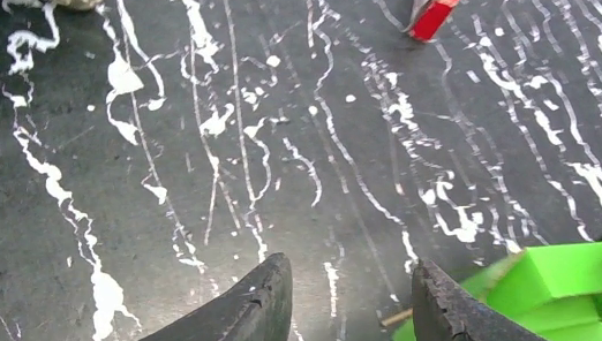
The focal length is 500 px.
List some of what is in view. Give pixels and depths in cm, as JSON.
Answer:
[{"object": "box", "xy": [580, 272], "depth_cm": 18.6}]

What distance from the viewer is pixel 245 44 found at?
0.950ft

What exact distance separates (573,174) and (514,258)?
17.9cm

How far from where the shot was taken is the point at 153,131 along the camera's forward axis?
0.25 m

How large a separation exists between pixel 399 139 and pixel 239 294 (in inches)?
8.00

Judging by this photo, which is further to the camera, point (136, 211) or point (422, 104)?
point (422, 104)

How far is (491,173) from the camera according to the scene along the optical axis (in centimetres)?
30.7

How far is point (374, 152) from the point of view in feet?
0.94

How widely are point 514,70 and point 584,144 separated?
2.95 inches

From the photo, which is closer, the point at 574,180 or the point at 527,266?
the point at 527,266

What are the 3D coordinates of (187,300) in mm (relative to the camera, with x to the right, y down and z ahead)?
(-49, 56, 219)

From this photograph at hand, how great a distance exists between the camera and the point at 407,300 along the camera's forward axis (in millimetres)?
250

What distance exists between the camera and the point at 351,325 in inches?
9.27

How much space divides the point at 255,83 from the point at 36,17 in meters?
0.11

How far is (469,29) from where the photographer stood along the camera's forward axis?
1.183ft

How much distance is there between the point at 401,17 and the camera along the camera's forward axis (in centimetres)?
34.2

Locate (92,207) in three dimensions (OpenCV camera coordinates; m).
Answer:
(-0.089, 0.017, 0.225)

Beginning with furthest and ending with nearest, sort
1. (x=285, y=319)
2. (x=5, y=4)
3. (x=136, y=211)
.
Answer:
(x=5, y=4)
(x=136, y=211)
(x=285, y=319)
